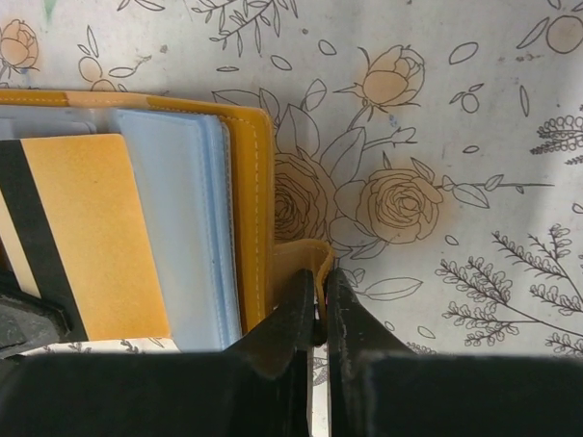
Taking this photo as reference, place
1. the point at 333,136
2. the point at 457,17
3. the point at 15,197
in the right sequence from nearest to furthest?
the point at 457,17
the point at 333,136
the point at 15,197

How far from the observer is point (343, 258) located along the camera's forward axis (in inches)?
5.79

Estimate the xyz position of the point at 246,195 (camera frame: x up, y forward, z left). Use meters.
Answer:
(0.007, 0.123, 0.013)

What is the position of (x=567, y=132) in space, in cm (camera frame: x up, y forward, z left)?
(2.4, 11.1, -7.7)

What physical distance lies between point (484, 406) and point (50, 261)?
17.3 centimetres

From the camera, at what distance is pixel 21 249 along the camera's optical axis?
16.5 centimetres

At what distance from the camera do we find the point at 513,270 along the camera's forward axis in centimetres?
12.8

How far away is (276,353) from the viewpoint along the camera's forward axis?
3.00 inches

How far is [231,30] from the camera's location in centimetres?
13.5

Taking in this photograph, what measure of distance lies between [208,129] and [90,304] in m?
0.103

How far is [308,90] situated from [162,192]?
57mm

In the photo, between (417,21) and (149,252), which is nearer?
(417,21)

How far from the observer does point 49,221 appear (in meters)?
0.158

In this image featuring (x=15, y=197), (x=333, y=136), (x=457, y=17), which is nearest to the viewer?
(x=457, y=17)

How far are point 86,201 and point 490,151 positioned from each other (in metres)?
0.136

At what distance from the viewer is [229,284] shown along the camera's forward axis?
0.437ft

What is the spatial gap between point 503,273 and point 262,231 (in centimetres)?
7.8

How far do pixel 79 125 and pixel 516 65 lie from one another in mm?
143

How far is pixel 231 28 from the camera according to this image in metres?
0.135

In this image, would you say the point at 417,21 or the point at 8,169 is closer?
the point at 417,21

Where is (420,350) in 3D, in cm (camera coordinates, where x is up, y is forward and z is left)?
(-4.9, 14.9, -4.8)

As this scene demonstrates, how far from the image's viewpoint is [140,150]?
137 millimetres

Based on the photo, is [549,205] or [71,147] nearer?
[549,205]
